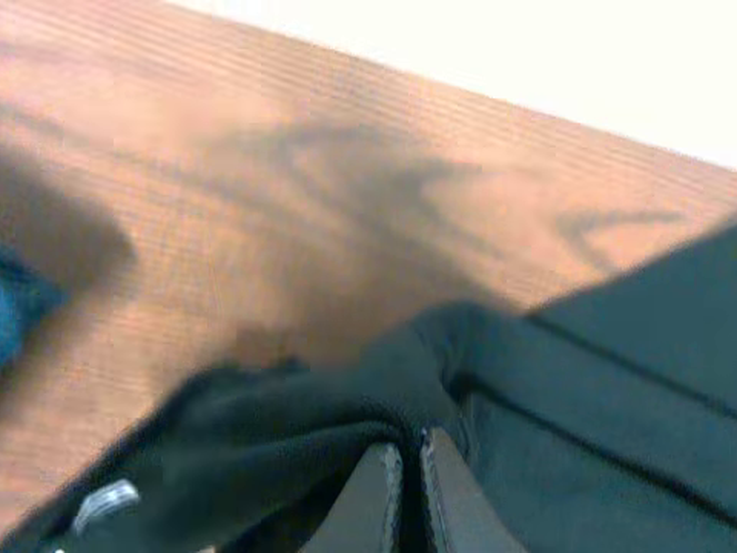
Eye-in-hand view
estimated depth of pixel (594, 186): 0.336 m
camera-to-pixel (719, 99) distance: 0.318 m
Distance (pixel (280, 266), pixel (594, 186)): 0.222 m
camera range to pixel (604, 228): 0.323 m
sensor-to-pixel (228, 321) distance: 0.261 m
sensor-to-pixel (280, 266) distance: 0.277 m
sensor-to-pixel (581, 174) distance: 0.338 m
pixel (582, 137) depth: 0.351 m
